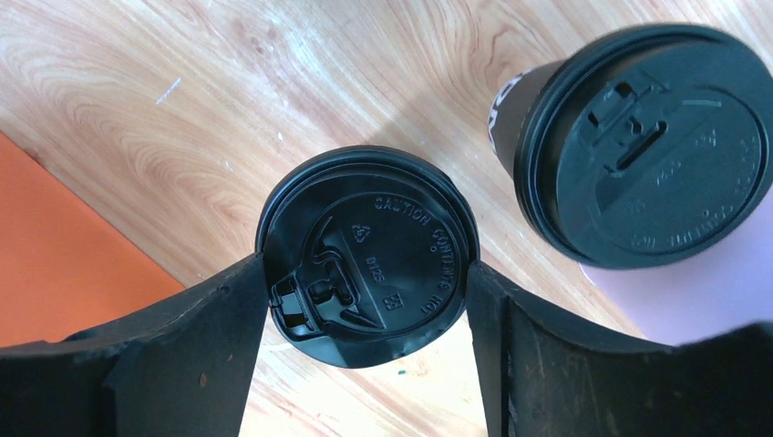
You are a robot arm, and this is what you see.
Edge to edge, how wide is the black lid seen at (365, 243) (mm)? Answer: roughly 78 millimeters
